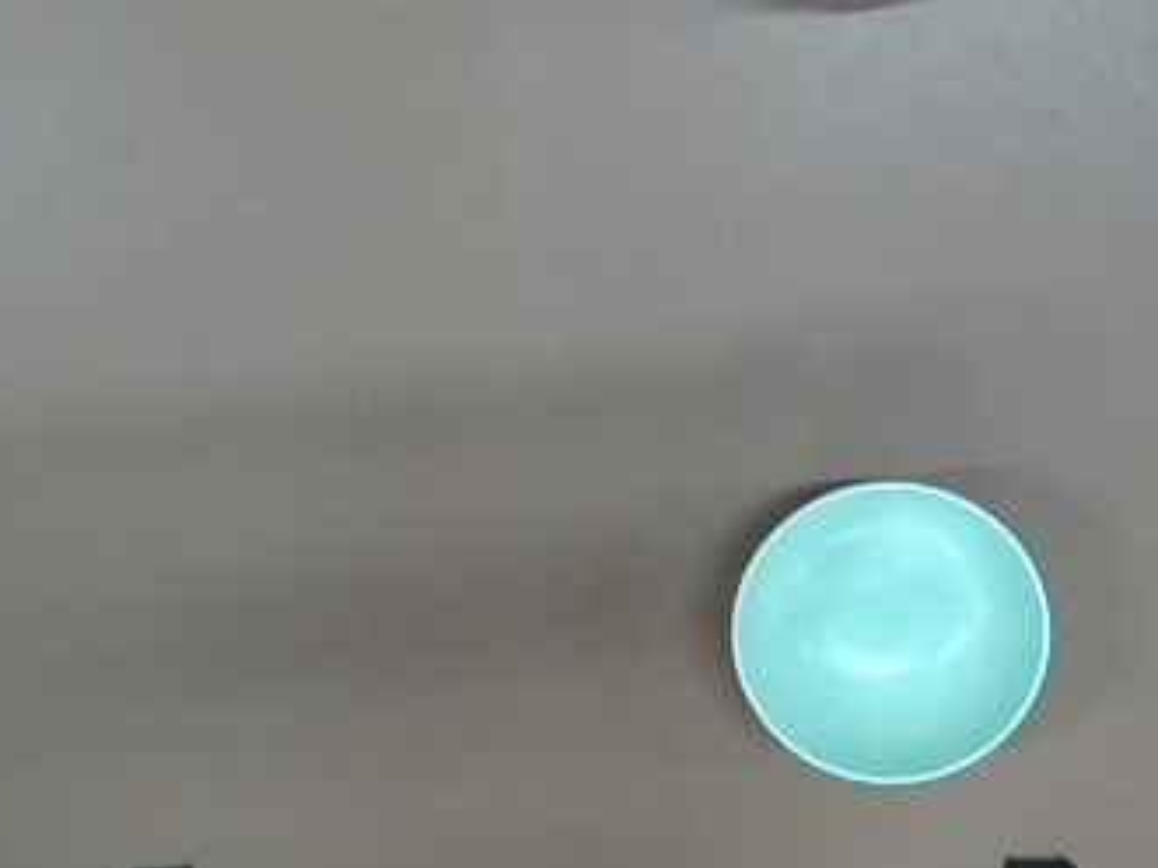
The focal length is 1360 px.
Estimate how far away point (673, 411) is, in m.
0.62
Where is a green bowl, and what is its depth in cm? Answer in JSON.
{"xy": [890, 614], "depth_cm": 61.6}
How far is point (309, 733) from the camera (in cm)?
66.1
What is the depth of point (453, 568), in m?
0.64
